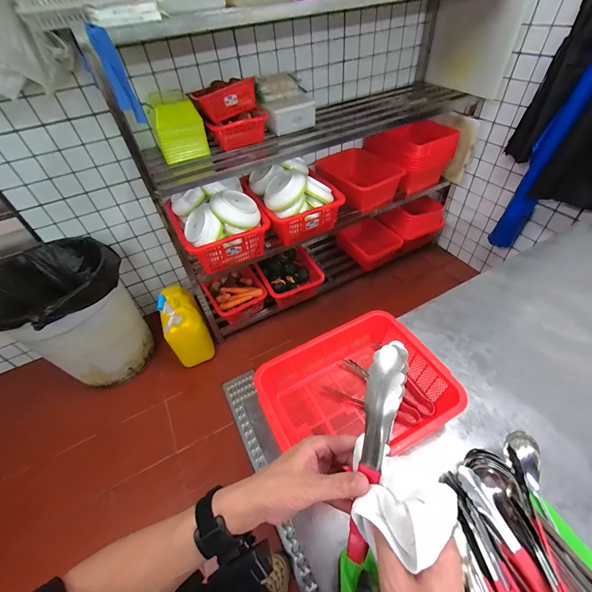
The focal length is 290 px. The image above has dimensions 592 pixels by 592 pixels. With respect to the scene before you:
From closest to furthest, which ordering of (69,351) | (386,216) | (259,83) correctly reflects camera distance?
(259,83) < (69,351) < (386,216)

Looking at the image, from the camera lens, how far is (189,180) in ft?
3.631

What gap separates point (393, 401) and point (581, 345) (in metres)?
0.855

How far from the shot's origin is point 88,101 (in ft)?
3.479

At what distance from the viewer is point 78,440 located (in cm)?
161.4

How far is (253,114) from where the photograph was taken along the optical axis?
4.046ft

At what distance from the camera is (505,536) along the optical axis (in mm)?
503

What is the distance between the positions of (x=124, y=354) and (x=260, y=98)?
4.688ft

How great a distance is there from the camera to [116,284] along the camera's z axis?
1370mm

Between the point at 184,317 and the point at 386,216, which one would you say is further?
the point at 386,216

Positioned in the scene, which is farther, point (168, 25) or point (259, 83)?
point (259, 83)

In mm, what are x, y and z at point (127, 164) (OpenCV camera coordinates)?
(-757, -590, 1320)

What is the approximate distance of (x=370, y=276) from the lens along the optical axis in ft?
6.809

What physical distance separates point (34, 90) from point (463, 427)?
1.545 meters

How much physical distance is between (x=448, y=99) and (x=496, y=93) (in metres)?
0.235

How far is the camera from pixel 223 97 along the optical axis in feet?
3.642

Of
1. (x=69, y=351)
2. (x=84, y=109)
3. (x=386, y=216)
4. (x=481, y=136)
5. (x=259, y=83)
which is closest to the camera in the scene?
(x=84, y=109)

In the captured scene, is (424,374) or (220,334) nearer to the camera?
(424,374)

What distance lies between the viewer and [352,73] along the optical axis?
5.114ft

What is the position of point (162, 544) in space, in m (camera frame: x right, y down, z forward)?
(-0.140, 0.262, 0.310)

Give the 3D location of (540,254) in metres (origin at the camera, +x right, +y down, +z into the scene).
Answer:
(0.864, -0.147, 1.041)

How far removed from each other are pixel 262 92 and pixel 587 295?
1416 millimetres

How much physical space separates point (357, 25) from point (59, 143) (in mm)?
1418
